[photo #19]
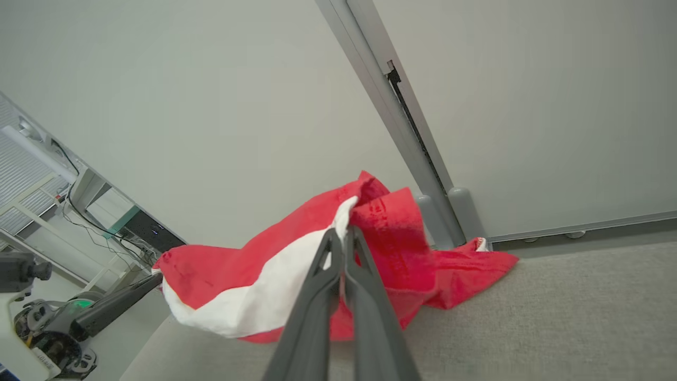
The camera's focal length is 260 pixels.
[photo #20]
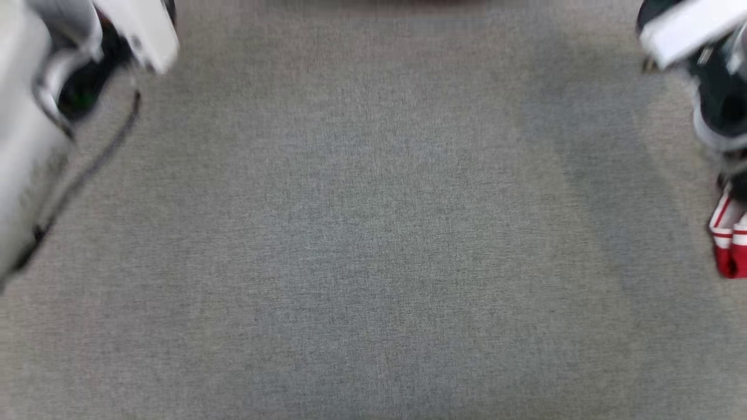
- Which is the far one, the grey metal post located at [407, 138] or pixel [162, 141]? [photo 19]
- Pixel [162, 141] is farther.
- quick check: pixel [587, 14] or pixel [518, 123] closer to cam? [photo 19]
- Pixel [587, 14] is closest.
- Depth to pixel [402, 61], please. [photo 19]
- Pixel [402, 61] sits about 15.5 inches away.
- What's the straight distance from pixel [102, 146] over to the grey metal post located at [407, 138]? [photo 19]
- They're about 34.1 inches apart.
